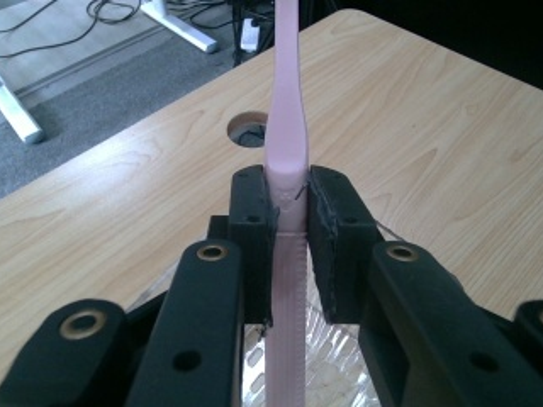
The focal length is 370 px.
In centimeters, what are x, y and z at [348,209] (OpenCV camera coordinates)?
(1.8, 0.1, 8.6)

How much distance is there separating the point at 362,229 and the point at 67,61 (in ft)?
5.552

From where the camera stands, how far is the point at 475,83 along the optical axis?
15.07 inches

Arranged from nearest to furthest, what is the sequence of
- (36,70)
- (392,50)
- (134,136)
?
(134,136), (392,50), (36,70)

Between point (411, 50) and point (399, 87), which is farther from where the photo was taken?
point (411, 50)

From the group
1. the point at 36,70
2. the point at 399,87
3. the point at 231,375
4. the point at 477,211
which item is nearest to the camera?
the point at 231,375

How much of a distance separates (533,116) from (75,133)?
4.137 ft

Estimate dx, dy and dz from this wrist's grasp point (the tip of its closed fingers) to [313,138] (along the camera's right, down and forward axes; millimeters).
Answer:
(30, -61, 224)

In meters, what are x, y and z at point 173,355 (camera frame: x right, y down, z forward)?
(-0.014, 0.022, 0.052)

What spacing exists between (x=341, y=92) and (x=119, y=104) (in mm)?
1140

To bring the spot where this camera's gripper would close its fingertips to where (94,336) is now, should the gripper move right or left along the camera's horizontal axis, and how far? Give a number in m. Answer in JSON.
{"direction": "left", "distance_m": 0.035}

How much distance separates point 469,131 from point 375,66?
0.399 ft

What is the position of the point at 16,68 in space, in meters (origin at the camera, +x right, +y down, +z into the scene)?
(-0.997, -0.527, 1.405)

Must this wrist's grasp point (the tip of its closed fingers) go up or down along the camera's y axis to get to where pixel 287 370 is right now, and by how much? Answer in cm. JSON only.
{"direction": "down", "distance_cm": 4.5}

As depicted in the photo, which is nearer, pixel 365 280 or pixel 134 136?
pixel 365 280

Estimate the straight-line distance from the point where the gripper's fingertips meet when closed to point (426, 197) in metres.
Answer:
0.218

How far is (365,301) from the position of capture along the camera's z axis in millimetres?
82

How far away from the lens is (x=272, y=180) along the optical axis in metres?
0.099

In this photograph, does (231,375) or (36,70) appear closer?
(231,375)

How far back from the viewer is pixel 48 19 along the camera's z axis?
1616 millimetres

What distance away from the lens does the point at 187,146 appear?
1.083 feet

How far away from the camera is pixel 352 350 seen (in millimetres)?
227

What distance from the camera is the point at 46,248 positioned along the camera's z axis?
268 millimetres

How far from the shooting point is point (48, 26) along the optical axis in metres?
1.579

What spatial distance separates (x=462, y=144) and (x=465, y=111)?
1.95 inches

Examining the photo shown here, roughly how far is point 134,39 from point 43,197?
1.478 m

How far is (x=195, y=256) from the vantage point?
0.242ft
